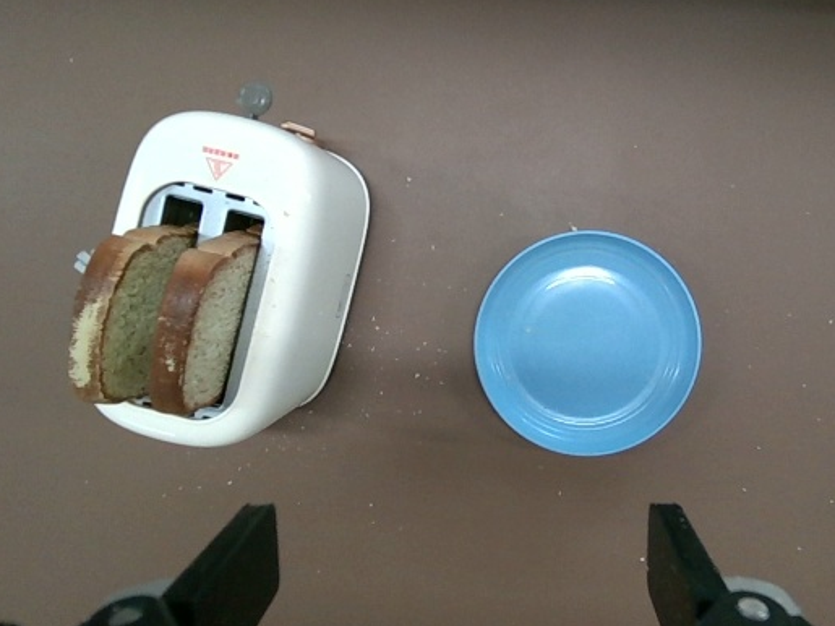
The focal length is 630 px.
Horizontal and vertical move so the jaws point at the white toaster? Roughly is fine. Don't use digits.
one hundred nineteen millimetres left, sixty millimetres up
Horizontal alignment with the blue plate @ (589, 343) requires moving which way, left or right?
right
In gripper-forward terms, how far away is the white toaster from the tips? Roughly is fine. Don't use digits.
two hundred sixty-five millimetres
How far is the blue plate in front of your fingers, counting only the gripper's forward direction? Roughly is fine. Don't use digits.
three hundred ninety-six millimetres
